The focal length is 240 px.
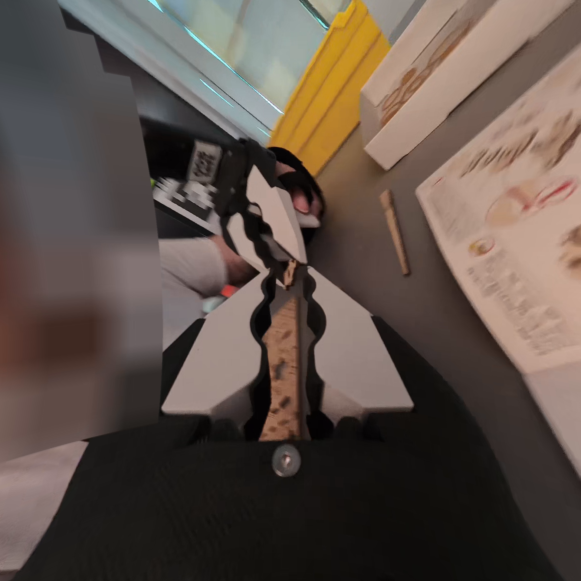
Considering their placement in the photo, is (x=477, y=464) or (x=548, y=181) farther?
(x=548, y=181)

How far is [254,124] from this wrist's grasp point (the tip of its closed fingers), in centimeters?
286.3

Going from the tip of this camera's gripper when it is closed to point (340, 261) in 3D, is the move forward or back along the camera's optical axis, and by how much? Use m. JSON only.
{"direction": "forward", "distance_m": 0.080}

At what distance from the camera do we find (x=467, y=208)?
0.409ft

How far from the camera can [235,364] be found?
0.249 ft

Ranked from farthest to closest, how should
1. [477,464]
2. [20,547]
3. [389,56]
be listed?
[389,56], [20,547], [477,464]

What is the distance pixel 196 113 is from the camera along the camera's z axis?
48.07 inches

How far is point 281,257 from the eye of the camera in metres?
0.21

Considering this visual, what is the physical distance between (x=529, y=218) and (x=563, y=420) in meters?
0.07

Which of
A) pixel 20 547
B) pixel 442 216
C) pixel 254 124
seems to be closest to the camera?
pixel 442 216

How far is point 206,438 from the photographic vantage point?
0.06 metres

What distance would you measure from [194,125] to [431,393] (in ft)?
5.06

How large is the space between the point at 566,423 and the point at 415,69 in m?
0.38

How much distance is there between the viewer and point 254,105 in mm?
2396

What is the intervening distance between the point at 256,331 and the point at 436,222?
11.9 centimetres

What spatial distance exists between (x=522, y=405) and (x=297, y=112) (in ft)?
1.41

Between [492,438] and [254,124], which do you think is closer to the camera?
[492,438]

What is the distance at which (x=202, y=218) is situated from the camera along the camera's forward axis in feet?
2.92

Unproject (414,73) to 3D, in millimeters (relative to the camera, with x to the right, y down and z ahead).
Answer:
(146, -255, 287)

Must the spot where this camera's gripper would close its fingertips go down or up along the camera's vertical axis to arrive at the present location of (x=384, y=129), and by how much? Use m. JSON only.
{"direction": "up", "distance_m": 0.125}

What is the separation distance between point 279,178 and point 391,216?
9.6 cm

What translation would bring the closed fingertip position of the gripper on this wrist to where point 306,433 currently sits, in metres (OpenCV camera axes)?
(0.012, 0.110, 0.012)

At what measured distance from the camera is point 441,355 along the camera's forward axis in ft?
0.38

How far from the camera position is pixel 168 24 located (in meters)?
2.03

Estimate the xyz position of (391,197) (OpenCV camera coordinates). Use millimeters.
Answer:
(88, -81, 211)

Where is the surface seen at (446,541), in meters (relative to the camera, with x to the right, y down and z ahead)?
(0.026, 0.041, 0.040)

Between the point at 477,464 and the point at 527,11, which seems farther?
the point at 527,11
